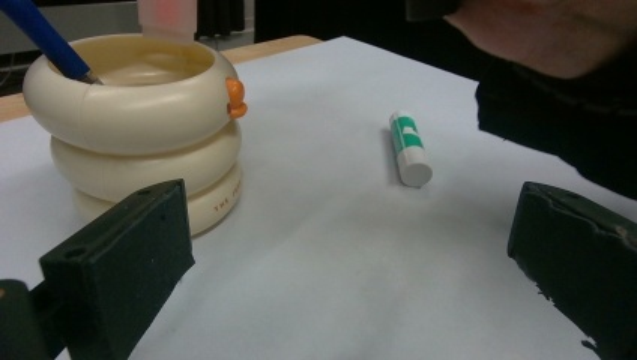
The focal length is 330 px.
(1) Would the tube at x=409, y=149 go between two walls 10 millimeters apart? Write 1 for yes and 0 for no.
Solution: 0
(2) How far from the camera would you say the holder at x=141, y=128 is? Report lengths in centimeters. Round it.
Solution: Maybe 15 centimeters.
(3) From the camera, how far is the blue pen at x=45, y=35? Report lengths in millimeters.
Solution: It's about 147 millimeters away.
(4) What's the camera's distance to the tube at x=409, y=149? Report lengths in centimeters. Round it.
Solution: The tube at x=409, y=149 sits about 28 centimeters away.
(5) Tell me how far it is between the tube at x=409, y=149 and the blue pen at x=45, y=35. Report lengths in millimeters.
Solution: 245 millimeters or so.
